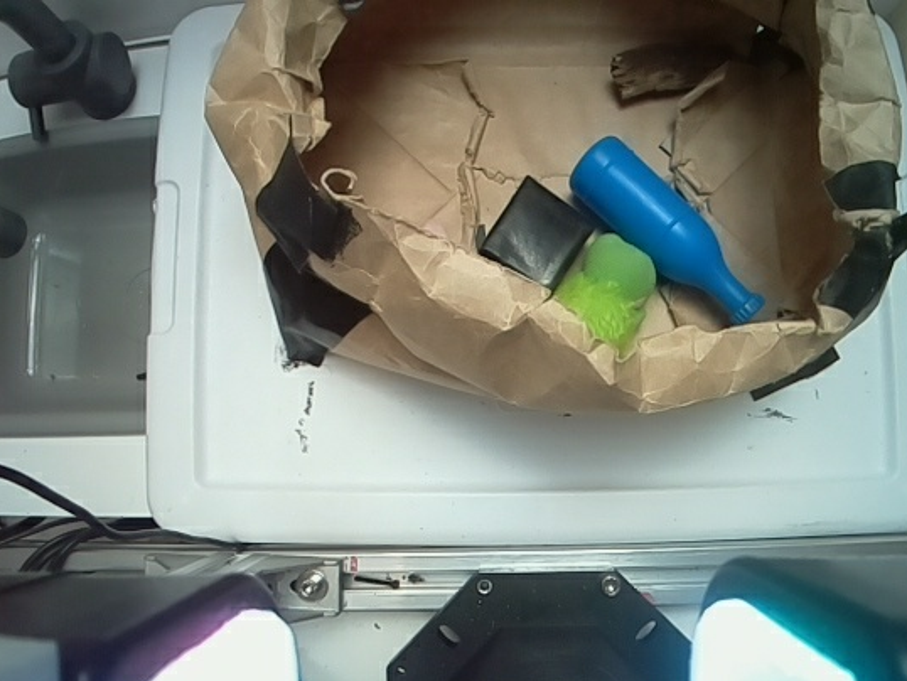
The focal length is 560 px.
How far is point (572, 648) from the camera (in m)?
0.227
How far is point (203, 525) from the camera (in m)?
0.279
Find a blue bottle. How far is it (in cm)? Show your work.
Position in the image: (614, 184)
Endpoints: (584, 155), (754, 313)
Size in pixels = √((754 − 584)² + (313 − 155)²) = 232 px
Actual size ≈ 10.8 cm
Depth = focal length × actual size / size in pixels = 560 × 10.8 / 232 = 26.1 cm
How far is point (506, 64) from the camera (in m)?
0.285
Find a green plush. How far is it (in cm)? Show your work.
Position in the image: (607, 294)
Endpoints: (579, 270), (645, 310)
Size in pixels = √((645 − 579)² + (310 − 270)²) = 77 px
Actual size ≈ 3.7 cm
Depth = focal length × actual size / size in pixels = 560 × 3.7 / 77 = 26.9 cm
